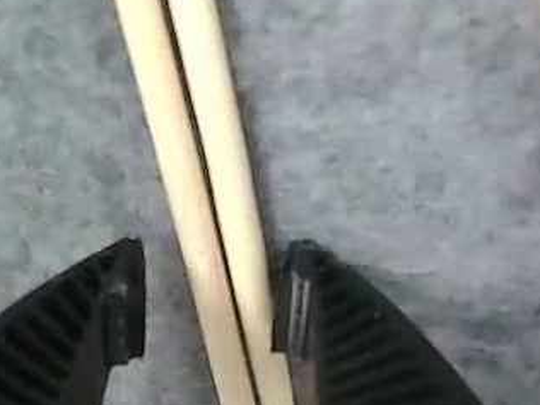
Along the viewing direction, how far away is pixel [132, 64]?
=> Around 109 mm.
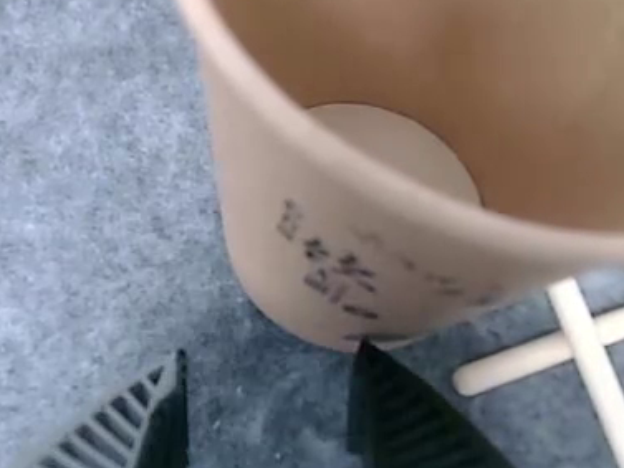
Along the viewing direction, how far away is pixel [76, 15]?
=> Around 150 mm.
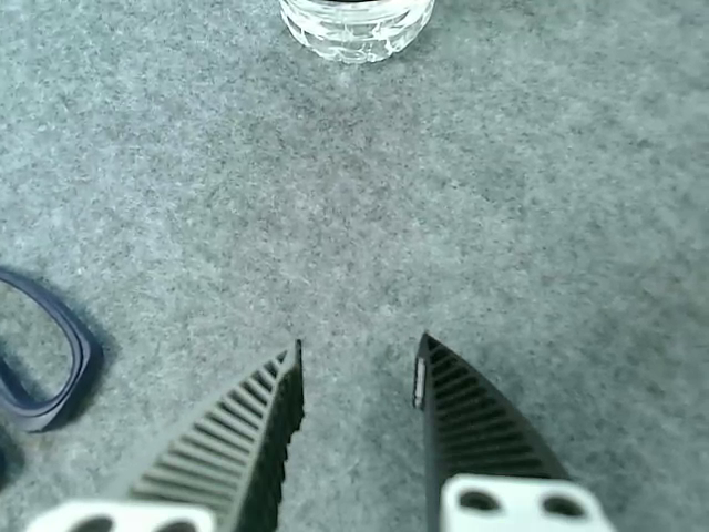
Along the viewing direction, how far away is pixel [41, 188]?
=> Around 180 mm.
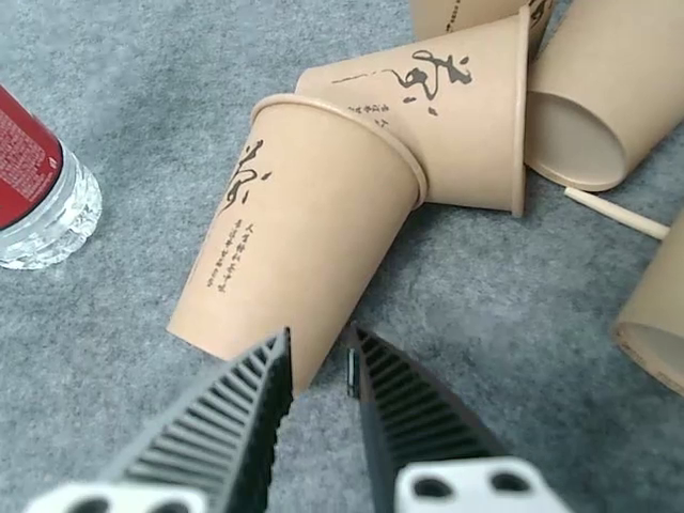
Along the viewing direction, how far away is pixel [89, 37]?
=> Around 314 mm.
